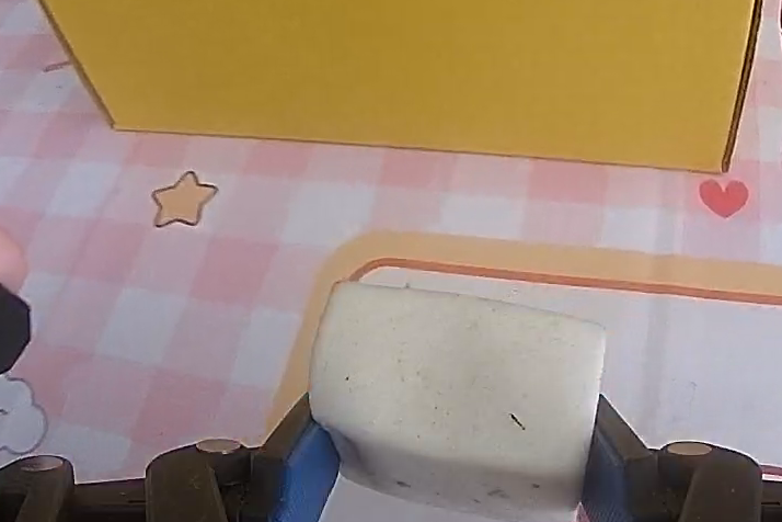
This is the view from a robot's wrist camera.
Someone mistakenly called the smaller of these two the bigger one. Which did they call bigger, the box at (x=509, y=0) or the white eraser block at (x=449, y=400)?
the white eraser block
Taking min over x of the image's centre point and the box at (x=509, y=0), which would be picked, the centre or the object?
the centre
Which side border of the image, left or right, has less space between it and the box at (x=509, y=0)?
right
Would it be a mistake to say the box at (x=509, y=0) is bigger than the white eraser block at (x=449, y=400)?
no
